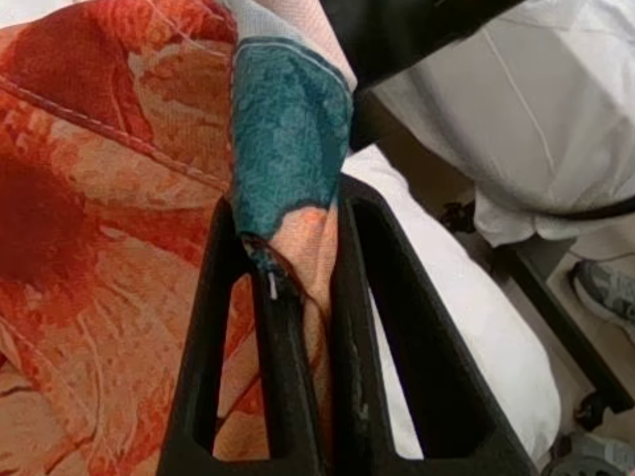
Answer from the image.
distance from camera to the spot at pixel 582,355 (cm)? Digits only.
164.0
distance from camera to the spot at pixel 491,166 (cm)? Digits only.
119.8
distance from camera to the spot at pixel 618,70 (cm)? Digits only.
109.5
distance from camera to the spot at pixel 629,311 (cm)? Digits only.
176.8
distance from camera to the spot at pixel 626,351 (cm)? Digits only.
174.7
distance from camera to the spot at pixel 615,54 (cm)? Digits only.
109.7
